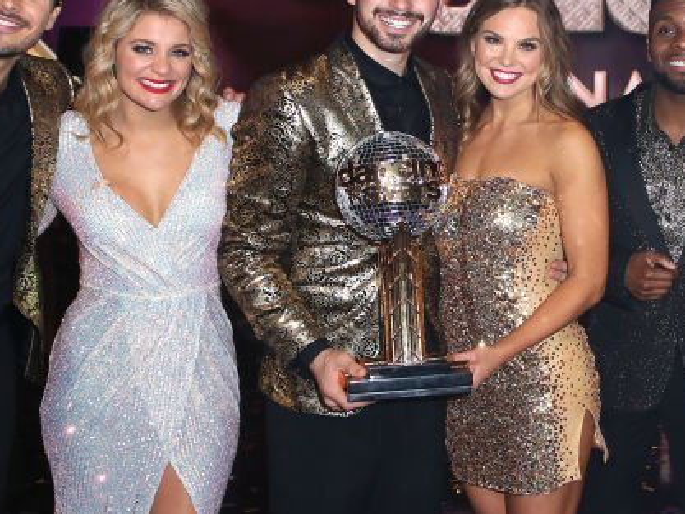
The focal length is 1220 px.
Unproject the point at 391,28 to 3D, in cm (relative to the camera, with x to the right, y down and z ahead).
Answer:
(10, -49, 260)

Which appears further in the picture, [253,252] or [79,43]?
[79,43]

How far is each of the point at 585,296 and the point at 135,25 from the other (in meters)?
1.09

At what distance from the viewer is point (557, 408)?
2.65 meters

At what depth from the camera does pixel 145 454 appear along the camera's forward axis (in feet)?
8.48

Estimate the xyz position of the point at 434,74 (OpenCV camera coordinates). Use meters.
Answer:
(0.21, -0.42, 2.81)

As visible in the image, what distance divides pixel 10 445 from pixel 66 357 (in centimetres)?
27

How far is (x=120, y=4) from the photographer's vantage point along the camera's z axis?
255cm

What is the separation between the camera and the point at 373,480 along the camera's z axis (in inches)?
107

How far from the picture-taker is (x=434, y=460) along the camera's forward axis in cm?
271

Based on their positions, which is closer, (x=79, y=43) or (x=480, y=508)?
(x=480, y=508)

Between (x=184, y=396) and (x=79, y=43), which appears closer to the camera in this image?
(x=184, y=396)

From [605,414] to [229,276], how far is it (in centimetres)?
109

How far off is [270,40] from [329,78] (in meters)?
4.81

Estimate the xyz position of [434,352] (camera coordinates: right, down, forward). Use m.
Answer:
(0.21, 0.22, 2.79)

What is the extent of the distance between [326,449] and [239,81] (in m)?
5.00

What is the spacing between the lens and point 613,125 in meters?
3.22

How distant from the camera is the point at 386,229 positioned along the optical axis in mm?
2438

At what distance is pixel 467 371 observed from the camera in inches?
96.2

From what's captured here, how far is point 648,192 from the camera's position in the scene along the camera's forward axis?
124 inches

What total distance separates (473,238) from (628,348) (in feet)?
2.19
